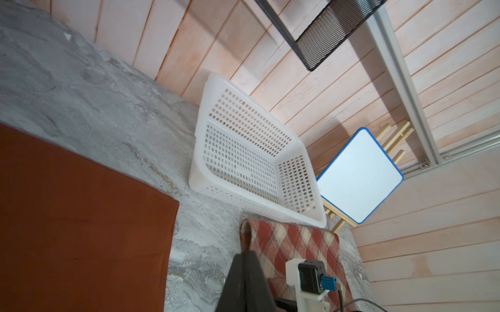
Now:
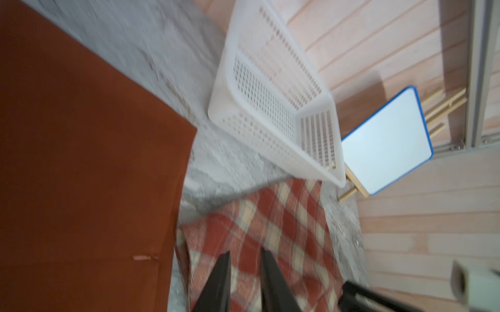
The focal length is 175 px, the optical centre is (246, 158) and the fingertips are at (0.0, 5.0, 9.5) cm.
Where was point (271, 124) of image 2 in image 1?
[242, 190]
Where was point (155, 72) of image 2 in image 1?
[139, 159]
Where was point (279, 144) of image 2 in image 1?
[255, 204]
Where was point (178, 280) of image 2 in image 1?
out of view
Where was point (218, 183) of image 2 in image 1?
[203, 247]
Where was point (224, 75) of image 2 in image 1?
[197, 159]
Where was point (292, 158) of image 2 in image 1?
[270, 210]
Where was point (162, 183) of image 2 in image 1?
[149, 262]
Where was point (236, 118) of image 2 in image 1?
[213, 190]
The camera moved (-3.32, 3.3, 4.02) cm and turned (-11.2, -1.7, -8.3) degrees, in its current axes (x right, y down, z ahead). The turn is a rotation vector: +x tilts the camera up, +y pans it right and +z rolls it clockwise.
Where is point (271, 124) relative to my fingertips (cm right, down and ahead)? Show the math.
Match in image 1: (242, 190)
Lens distortion: small, but non-square pixels can throw off triangulation
Estimated depth ~ 22.9 cm
Right of the camera ~ 3.3 cm
Down from the camera ~ -4.1 cm
Offset = (right, down, depth) - fingertips = (3.3, -4.1, 22.9) - (0.0, 5.0, 9.5) = (3.3, -9.1, 13.4) cm
Between the fingers? no
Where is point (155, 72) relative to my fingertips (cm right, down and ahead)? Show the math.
Match in image 1: (139, 159)
Lens distortion: small, but non-square pixels can throw off triangulation
Estimated depth ~ 24.1 cm
Right of the camera ~ -12.5 cm
Down from the camera ~ -11.1 cm
Offset = (right, down, depth) - fingertips = (-12.5, -11.1, 24.1) - (0.0, 5.0, 9.5) = (-12.5, -16.1, 14.6) cm
Between the fingers? no
